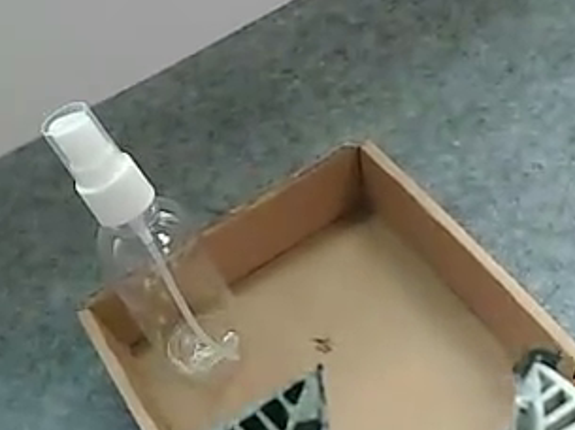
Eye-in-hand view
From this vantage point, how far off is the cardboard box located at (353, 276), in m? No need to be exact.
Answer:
0.40 metres
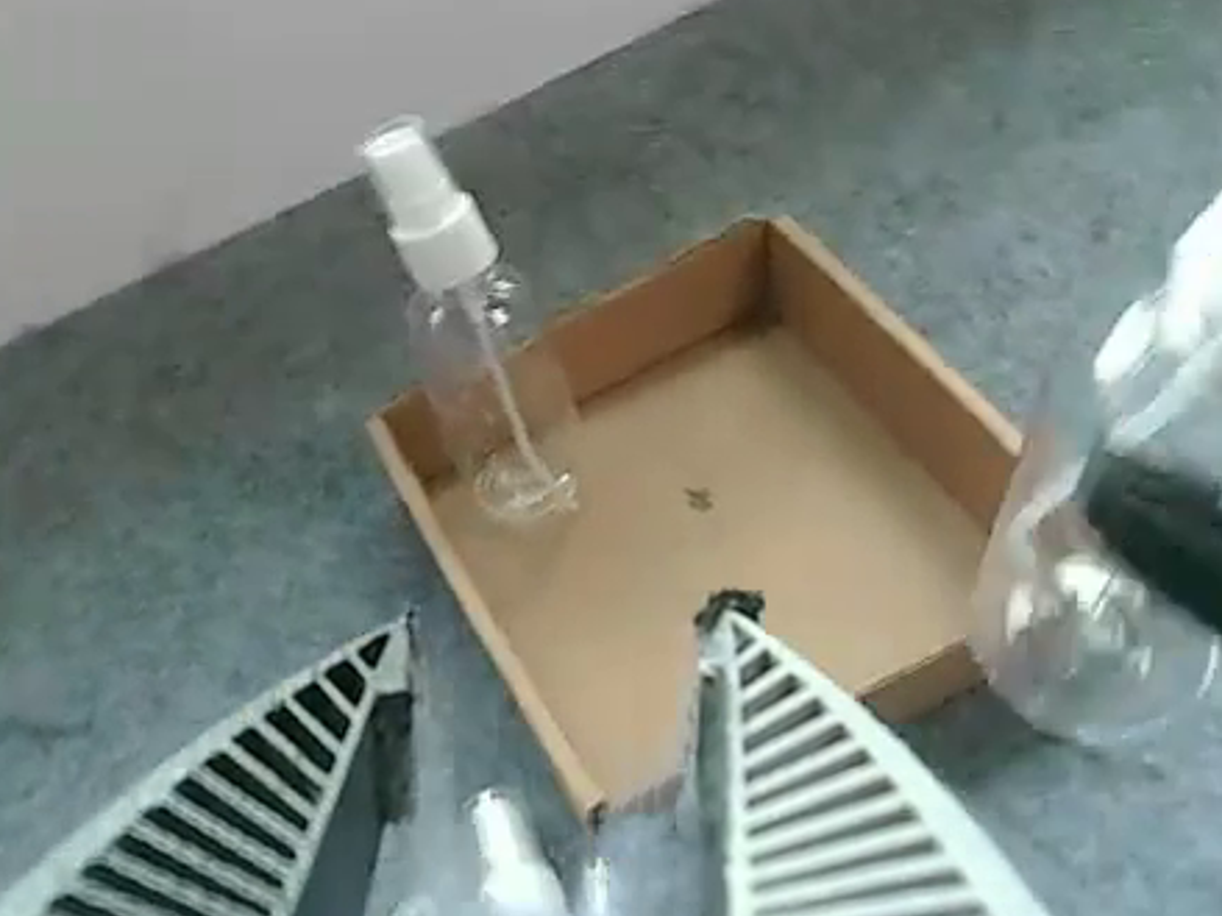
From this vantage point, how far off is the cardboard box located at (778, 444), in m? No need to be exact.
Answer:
0.39 metres
